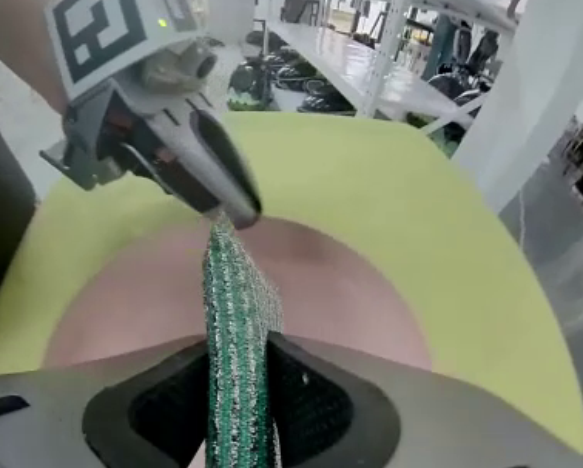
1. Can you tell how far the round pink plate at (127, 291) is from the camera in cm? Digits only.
13.9
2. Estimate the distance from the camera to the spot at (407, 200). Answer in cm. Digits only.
30.3
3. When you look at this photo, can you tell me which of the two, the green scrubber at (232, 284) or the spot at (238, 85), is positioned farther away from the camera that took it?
spot at (238, 85)
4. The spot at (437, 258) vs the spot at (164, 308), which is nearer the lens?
spot at (164, 308)
